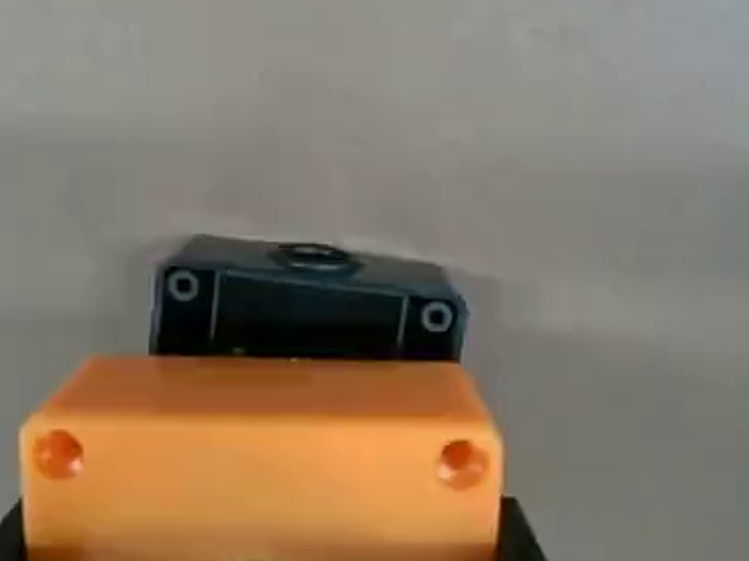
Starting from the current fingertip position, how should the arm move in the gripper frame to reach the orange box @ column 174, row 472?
left: 1.3 cm, then up: 2.2 cm, then back: 3.1 cm

